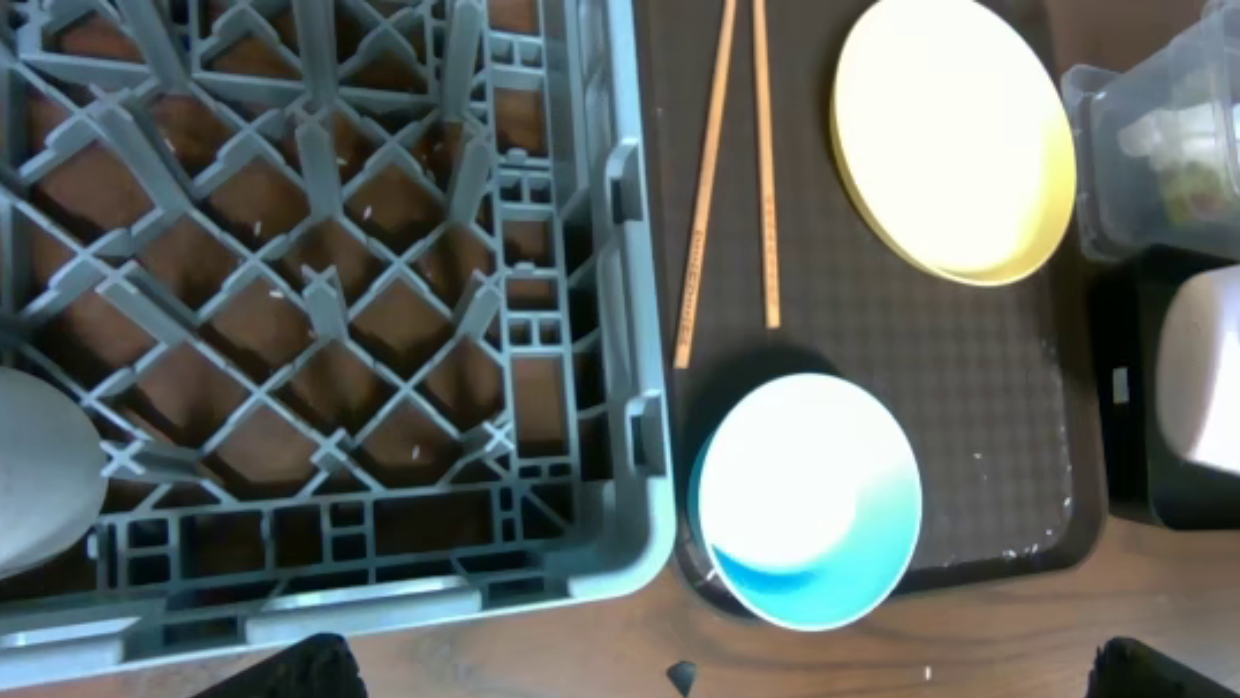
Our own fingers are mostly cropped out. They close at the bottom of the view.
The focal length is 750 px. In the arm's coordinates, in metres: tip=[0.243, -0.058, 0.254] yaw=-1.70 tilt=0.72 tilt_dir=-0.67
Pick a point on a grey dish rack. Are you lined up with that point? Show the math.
Grey dish rack: at (217, 565)
Where the gripper would land, going straight down: (492, 580)
Gap right in the image ≈ -0.094 m
Gap up in the image ≈ 0.003 m
Image right, in the arm's axes = (cos(yaw), sin(yaw)) = (cos(-1.70), sin(-1.70)) = (-0.129, -0.992)
Image up, in the arm's axes = (-sin(yaw), cos(yaw)) = (0.992, -0.129)
Move = gap right * image right + gap up * image up = -0.094 * (-0.129, -0.992) + 0.003 * (0.992, -0.129) = (0.015, 0.093) m
Target = tip + move = (0.243, -0.058) + (0.015, 0.093) = (0.258, 0.035) m
Distance to move = sqrt(0.015^2 + 0.093^2) = 0.094 m
Lined up (within 0.02 m)? 0.094 >= 0.02, so no
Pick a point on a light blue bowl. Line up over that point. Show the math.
Light blue bowl: at (807, 487)
Where the gripper would land, going straight down: (492, 580)
Gap right in the image ≈ 0.170 m
Gap up in the image ≈ 0.041 m
Image right, in the arm's axes = (cos(yaw), sin(yaw)) = (cos(-1.70), sin(-1.70)) = (-0.129, -0.992)
Image up, in the arm's axes = (-sin(yaw), cos(yaw)) = (0.992, -0.129)
Move = gap right * image right + gap up * image up = 0.170 * (-0.129, -0.992) + 0.041 * (0.992, -0.129) = (0.019, -0.174) m
Target = tip + move = (0.243, -0.058) + (0.019, -0.174) = (0.262, -0.232) m
Distance to move = sqrt(0.019^2 + (-0.174)^2) = 0.175 m
Lined up already (within 0.02 m)? 0.175 >= 0.02, so no
